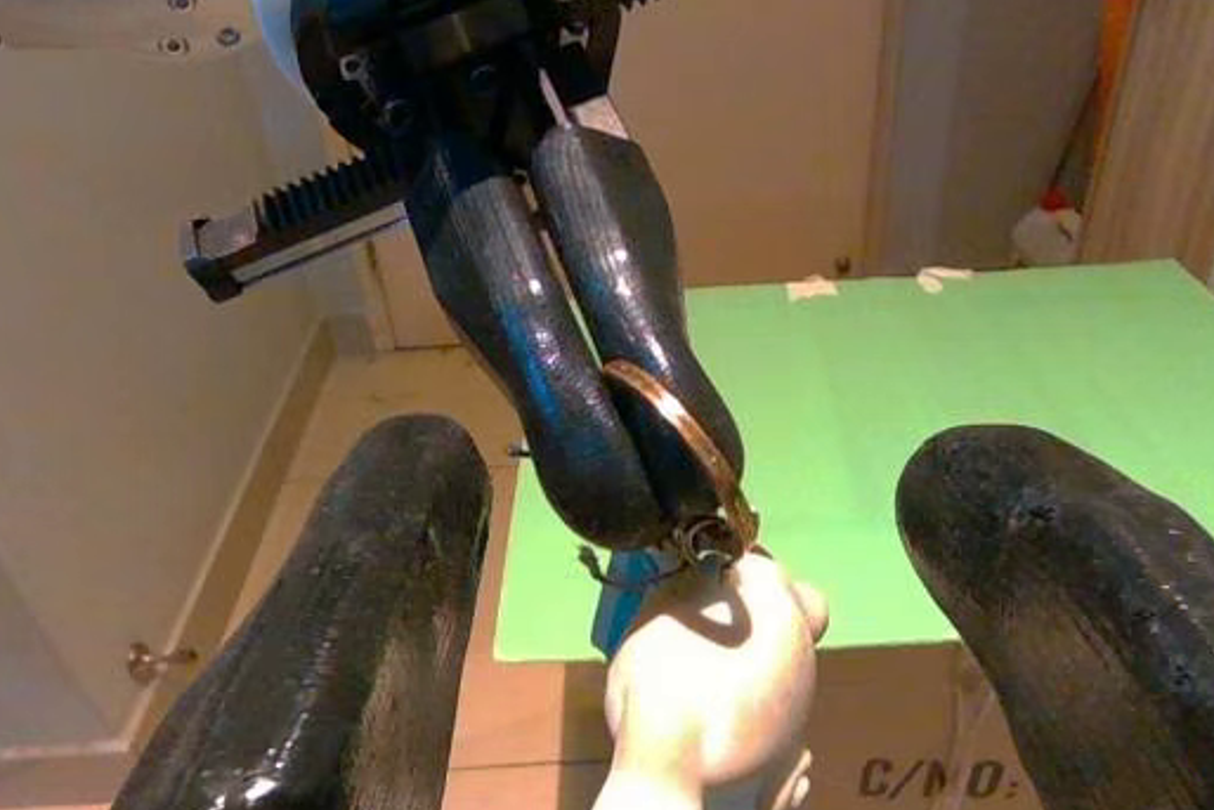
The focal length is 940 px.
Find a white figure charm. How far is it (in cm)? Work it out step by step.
Pixel: (712, 674)
Edge pixels: (604, 714), (801, 742)
Apparent span = sqrt((801 - 604)**2 + (742 - 714)**2) = 199 px
True span ~ 2.3 cm
Distance = focal length * true span / apparent span = 940 * 2.3 / 199 = 10.9 cm
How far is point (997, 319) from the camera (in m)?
0.828
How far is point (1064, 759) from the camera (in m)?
0.076
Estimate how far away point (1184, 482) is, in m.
0.635
